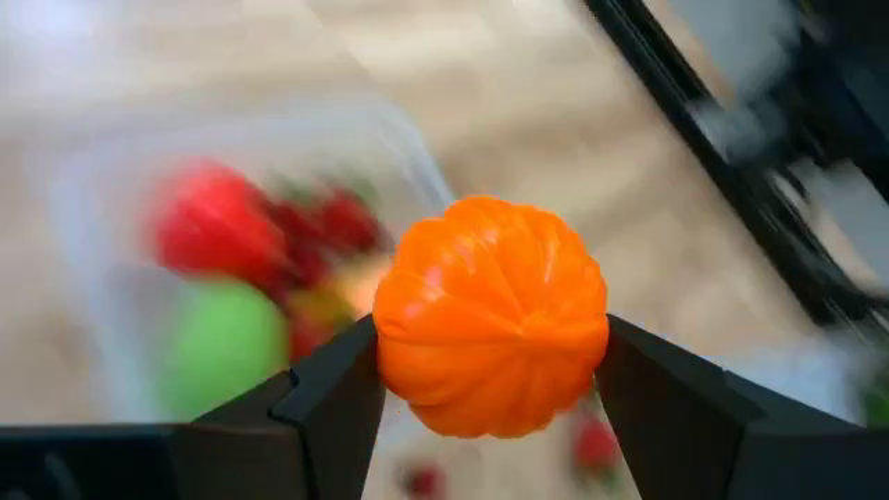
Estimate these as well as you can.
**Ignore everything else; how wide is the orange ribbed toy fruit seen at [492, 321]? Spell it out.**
Two inches.

